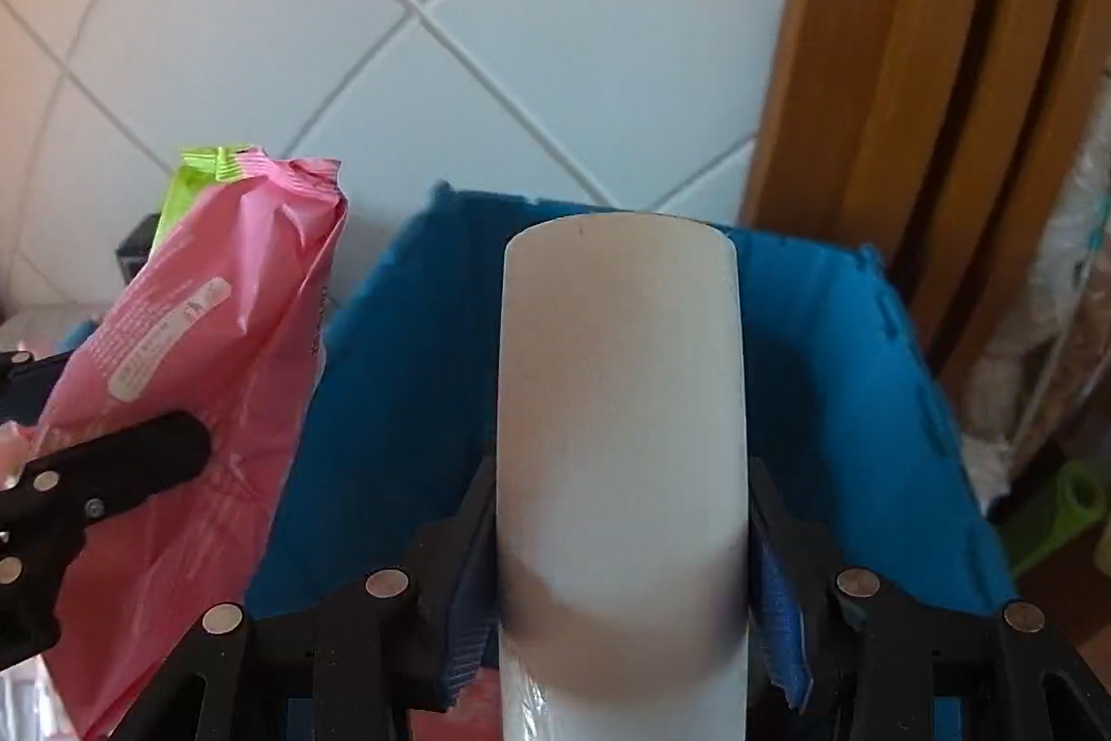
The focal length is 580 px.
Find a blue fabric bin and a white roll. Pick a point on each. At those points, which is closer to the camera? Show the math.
Blue fabric bin: at (860, 393), depth ≈ 45.4 cm
White roll: at (626, 431), depth ≈ 8.8 cm
Depths: 8.8 < 45.4
Closer to the camera: white roll
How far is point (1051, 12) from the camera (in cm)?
59.1
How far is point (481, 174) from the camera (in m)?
0.76
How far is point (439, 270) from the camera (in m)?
0.48
